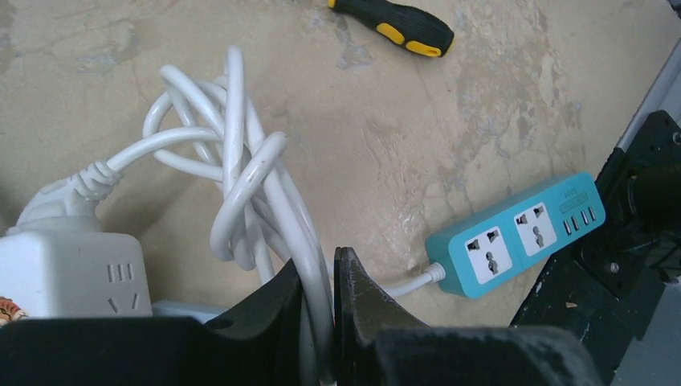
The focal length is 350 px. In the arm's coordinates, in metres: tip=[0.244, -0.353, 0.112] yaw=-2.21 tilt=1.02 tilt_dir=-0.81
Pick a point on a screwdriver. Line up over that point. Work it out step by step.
Screwdriver: at (417, 31)
Going straight down, the gripper lands at: (294, 251)
Offset right in the image ≈ 0.084 m
Offset up in the image ≈ 0.164 m
Image right, in the arm's axes = (cos(yaw), sin(yaw)) = (cos(-2.21), sin(-2.21)) = (-0.597, -0.803)
Image up, in the arm's axes = (-sin(yaw), cos(yaw)) = (0.803, -0.597)
Move = offset right · image right + offset up · image up = 0.084 · (-0.597, -0.803) + 0.164 · (0.803, -0.597) = (0.082, -0.165) m
New position = tip + move = (0.244, -0.353) + (0.082, -0.165) = (0.326, -0.518) m
Distance to move = √(0.082² + (-0.165)²) = 0.184 m
Lined up before moving (within 0.02 m)? 0.184 ≥ 0.02, so no
